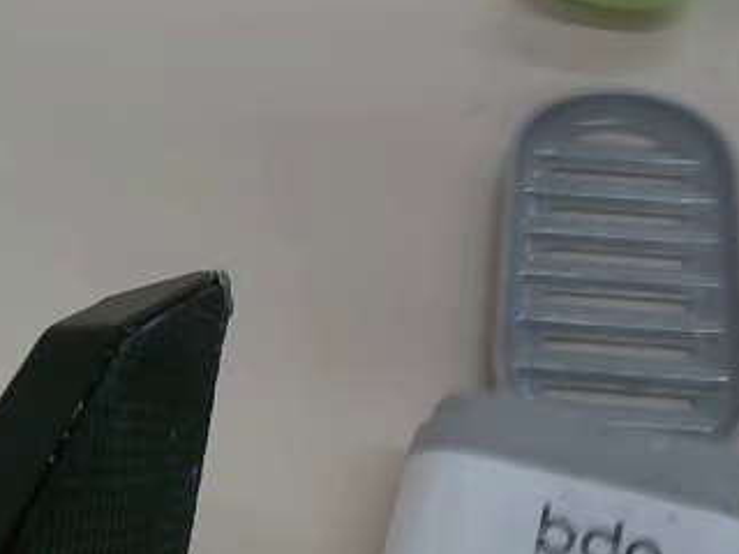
[request] camera to the point at (488,448) distance pls
No need to be exact. Don't use digits.
[reply] fourteen centimetres
[request] Could you estimate how far the point at (652,10) is from the camera? No need to be exact. Don't use digits.
[reply] twenty-five centimetres
[request] Depth reading at the point at (95,354)? No need to be exact. Don't use digits.
[reply] eight centimetres
[request] Is the separation between the point at (617,213) and the camera under 8.6 centimetres?
[reply] no
[request] Who is nearer to the camera, the point at (176,379) or the point at (696,21)?
[reply] the point at (176,379)
[request] Estimate the camera's range to the point at (513,144). No need to be exact. Don't use digits.
[reply] twenty-two centimetres
[request] Between the point at (652,10) and the point at (176,379), how far is it? No need to be exact. Don't use digits.
[reply] twenty-one centimetres
[request] For the log: distance between the point at (488,448) and the point at (95,354)? No need to be exact. Don't use digits.
[reply] eight centimetres
